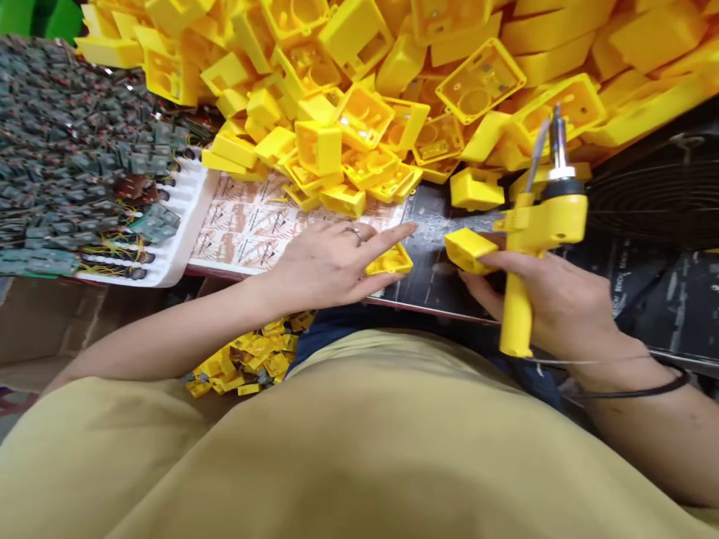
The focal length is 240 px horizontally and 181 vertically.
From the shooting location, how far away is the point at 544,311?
17.4 centimetres

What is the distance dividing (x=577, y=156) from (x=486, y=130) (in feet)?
0.30

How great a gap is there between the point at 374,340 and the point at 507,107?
1.156 ft

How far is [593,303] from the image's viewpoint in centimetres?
17.1

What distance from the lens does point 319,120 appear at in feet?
0.66

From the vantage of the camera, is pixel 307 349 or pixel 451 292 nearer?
pixel 451 292

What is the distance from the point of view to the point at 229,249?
0.28m

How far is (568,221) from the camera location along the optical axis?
0.15 metres

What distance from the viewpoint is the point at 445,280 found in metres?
0.26

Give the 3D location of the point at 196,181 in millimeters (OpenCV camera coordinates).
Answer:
(-200, -144, 272)

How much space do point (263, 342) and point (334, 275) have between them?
374 mm

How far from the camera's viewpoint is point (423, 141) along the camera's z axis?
9.46 inches

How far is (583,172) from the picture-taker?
0.732ft

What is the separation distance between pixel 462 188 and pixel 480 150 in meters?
0.04

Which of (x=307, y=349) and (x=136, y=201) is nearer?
(x=136, y=201)

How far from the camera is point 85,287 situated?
0.63m

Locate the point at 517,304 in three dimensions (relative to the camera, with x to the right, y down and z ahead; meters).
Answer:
(0.111, 0.033, 0.183)

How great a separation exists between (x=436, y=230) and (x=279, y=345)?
1.382 ft

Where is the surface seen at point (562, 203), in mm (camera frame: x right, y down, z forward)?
(119, -52, 155)

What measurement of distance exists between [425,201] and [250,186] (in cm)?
22.0
